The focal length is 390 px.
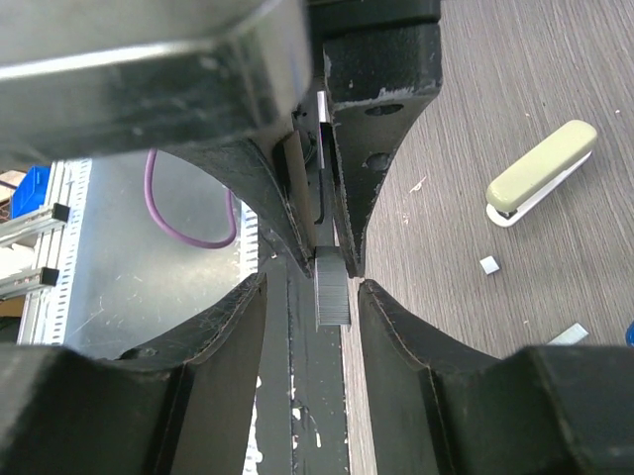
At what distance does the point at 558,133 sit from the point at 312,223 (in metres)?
0.272

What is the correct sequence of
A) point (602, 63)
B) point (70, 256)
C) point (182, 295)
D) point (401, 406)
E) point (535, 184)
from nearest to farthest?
1. point (401, 406)
2. point (535, 184)
3. point (602, 63)
4. point (182, 295)
5. point (70, 256)

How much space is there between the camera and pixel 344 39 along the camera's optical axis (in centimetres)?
7.0

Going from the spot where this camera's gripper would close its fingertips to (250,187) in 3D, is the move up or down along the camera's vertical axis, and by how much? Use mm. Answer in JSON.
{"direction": "up", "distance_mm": 33}

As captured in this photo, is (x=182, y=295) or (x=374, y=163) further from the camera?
(x=182, y=295)

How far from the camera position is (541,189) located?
0.347 metres

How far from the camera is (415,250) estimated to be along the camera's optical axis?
394mm

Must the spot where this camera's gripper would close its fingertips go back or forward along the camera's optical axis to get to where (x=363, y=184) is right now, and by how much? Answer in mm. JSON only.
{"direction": "back", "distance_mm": 30}

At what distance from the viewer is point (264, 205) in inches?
4.90

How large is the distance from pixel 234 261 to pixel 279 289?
0.267ft

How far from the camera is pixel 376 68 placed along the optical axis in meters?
0.070

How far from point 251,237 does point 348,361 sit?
19.7 centimetres

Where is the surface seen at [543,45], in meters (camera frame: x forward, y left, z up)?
(0.394, -0.231, 0.197)

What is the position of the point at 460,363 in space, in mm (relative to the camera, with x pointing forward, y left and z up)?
(68, -25, -22)

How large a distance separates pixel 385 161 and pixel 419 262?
29.5 cm

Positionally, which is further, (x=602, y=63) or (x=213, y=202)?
(x=213, y=202)

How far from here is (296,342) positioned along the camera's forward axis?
1.391ft

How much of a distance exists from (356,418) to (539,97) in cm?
36.3

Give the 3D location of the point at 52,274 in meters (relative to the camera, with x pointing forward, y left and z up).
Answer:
(0.633, 0.438, -0.062)

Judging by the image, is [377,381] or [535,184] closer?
[377,381]

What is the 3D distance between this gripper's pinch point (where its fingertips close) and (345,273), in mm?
15

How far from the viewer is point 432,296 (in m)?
0.374

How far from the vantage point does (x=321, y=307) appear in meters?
0.149

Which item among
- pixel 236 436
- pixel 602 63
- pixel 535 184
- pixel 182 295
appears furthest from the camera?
pixel 182 295

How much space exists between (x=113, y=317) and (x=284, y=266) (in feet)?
0.952

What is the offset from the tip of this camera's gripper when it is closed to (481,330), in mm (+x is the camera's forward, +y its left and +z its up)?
(198, -150, -66)

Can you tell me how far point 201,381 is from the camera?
0.220 feet
